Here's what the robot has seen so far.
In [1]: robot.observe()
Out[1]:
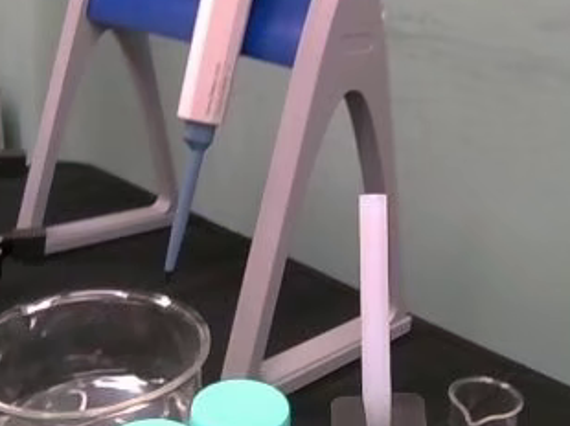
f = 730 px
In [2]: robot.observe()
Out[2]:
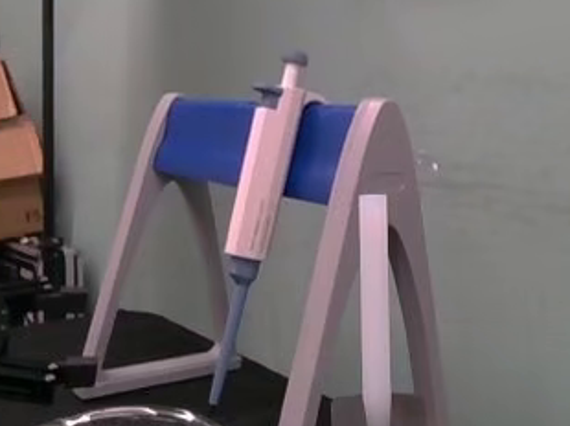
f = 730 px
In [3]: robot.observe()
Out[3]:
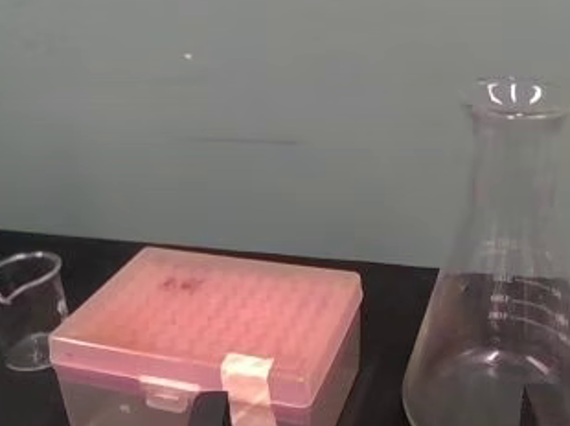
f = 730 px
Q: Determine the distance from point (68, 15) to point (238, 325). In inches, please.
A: About 20.8 inches apart.
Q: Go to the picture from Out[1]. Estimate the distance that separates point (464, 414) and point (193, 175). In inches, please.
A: Roughly 8.6 inches in a straight line.
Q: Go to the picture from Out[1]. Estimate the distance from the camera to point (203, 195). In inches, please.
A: I'd say 47.2 inches.
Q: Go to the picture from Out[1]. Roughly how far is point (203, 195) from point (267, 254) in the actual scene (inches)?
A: ~30.7 inches
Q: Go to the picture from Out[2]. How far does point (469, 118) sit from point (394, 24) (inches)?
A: roughly 6.9 inches
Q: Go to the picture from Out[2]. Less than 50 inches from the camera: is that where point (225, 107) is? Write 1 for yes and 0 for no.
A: 1
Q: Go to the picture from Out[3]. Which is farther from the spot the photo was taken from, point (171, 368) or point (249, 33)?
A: It would be point (249, 33).
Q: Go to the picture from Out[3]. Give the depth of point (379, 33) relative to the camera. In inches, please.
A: Depth: 25.4 inches.
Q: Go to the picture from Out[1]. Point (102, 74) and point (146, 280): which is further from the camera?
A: Point (102, 74) is deeper.
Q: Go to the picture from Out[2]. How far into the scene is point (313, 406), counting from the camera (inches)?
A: I'd estimate 17.5 inches.
